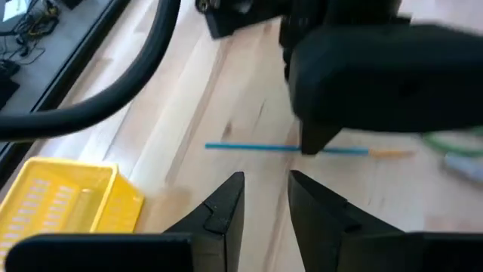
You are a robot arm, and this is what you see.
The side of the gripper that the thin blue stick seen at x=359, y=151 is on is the right.
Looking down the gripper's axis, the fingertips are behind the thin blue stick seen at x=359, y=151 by 3.6 in.
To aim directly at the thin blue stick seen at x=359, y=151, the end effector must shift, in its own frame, down.
